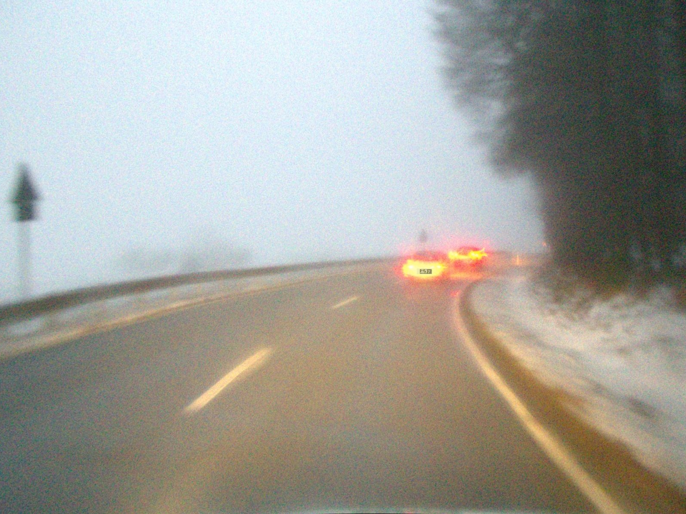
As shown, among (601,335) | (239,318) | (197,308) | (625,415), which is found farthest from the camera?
(197,308)

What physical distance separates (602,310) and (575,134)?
967cm

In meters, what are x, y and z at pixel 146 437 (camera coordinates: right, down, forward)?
(-1.60, 1.41, 5.73)

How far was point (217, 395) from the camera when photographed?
7.33 meters

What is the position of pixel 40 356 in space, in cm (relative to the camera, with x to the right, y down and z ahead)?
(-423, 133, 989)

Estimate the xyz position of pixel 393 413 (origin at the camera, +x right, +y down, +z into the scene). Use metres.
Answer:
(0.49, 1.45, 6.70)

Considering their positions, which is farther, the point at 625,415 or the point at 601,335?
the point at 601,335

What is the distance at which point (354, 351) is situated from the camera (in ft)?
34.6

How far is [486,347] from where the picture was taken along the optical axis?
1135 cm

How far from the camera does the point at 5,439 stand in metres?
5.72

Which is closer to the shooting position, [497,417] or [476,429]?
[476,429]

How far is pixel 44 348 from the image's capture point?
34.3ft

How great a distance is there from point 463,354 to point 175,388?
461cm

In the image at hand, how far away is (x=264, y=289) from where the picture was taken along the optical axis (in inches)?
952

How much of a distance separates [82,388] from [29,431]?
1.68 metres

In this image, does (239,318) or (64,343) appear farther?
(239,318)

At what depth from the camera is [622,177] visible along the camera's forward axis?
63.2 ft

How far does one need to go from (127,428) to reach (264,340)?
17.3 ft

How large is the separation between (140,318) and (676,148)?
1147 centimetres

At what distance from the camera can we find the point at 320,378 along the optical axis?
822cm

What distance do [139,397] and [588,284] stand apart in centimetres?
1627

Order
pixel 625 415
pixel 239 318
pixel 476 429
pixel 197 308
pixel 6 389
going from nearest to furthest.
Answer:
pixel 476 429 < pixel 625 415 < pixel 6 389 < pixel 239 318 < pixel 197 308

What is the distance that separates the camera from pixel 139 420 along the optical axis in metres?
6.29
